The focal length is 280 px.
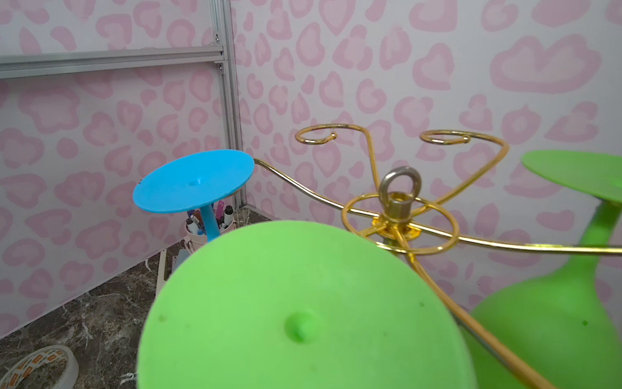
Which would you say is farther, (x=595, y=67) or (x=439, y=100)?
(x=439, y=100)

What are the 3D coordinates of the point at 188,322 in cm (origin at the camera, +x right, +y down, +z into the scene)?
(-3.0, 2.9, 6.4)

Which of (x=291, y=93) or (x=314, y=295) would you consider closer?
(x=314, y=295)

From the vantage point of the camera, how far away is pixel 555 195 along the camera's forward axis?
0.427 metres

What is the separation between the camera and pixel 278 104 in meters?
0.652

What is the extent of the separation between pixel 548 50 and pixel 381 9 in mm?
228

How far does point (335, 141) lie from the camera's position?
0.598 metres

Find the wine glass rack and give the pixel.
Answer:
(395,228)

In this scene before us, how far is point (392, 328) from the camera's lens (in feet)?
0.230

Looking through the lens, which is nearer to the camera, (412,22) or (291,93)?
(412,22)

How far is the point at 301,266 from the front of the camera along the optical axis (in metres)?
0.083

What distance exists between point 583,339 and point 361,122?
443 mm

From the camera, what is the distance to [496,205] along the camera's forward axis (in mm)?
470

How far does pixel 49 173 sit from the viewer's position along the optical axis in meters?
0.459

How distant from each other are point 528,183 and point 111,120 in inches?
28.70

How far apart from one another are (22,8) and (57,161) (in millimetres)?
233

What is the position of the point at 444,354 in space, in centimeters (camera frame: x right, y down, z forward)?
(2.9, 3.3, 6.6)

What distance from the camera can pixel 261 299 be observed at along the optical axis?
2.88 inches
